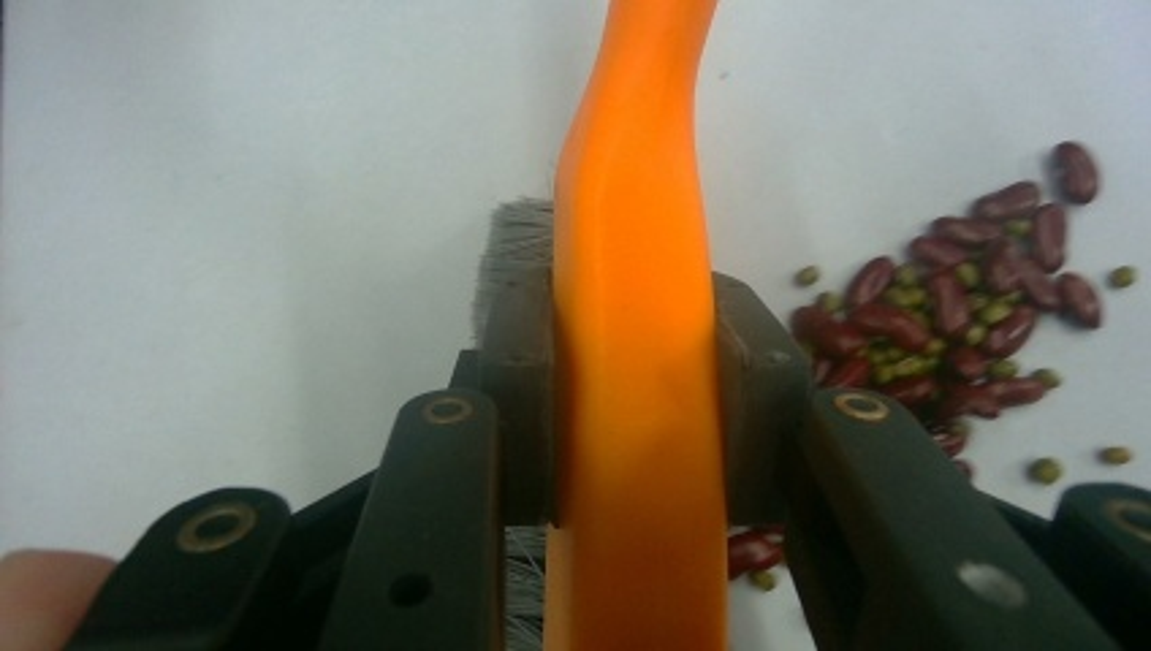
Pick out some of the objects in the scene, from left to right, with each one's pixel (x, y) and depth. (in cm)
1. red kidney bean: [753, 549]; 12.5 cm
2. red kidney bean: [834, 340]; 13.2 cm
3. red kidney bean: [853, 372]; 13.0 cm
4. red kidney bean: [878, 272]; 13.7 cm
5. red kidney bean: [889, 321]; 13.1 cm
6. red kidney bean: [918, 389]; 12.8 cm
7. red kidney bean: [935, 250]; 13.7 cm
8. red kidney bean: [951, 307]; 13.1 cm
9. red kidney bean: [959, 400]; 12.7 cm
10. red kidney bean: [965, 231]; 13.7 cm
11. red kidney bean: [967, 364]; 12.7 cm
12. red kidney bean: [1000, 261]; 13.4 cm
13. red kidney bean: [1005, 202]; 13.9 cm
14. red kidney bean: [1005, 337]; 12.9 cm
15. red kidney bean: [1011, 391]; 12.7 cm
16. red kidney bean: [1035, 283]; 13.3 cm
17. red kidney bean: [1049, 223]; 13.6 cm
18. red kidney bean: [1076, 174]; 13.8 cm
19. red kidney bean: [1079, 299]; 13.1 cm

